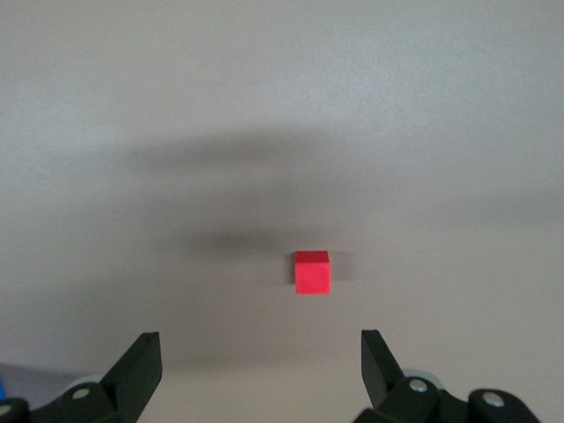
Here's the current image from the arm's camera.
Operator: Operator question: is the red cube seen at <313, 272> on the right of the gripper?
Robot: Yes
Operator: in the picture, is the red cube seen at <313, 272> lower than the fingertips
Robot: No.
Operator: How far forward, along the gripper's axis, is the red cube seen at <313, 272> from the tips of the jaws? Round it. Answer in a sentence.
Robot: The approach-axis offset between the TCP and the red cube seen at <313, 272> is 18 centimeters.
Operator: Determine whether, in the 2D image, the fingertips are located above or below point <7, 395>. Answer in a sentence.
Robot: The fingertips appear above point <7, 395> in the 2D image.
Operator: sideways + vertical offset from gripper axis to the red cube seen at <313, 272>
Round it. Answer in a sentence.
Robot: The alignment correction needed for the red cube seen at <313, 272> in gripper coordinates is 4 centimeters right and 2 centimeters down.
